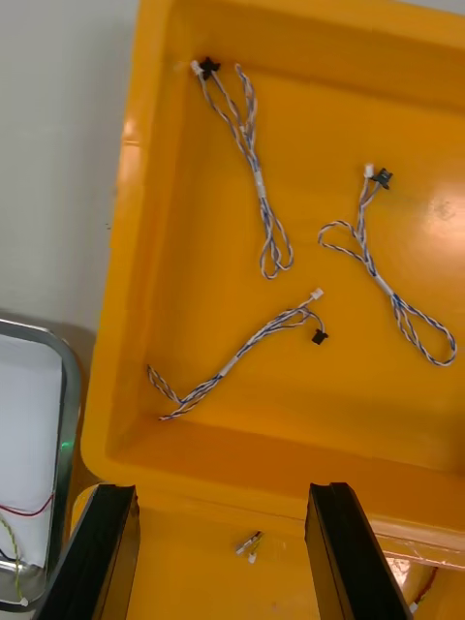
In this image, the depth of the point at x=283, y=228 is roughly 0.278 meters.
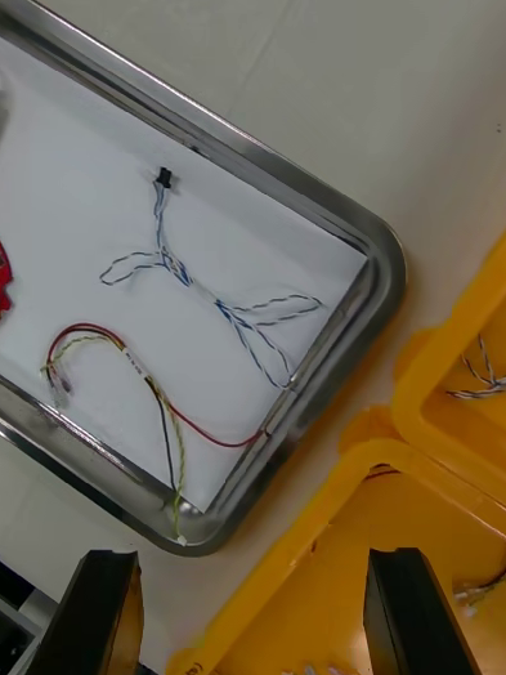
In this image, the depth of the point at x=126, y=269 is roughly 0.338 meters.
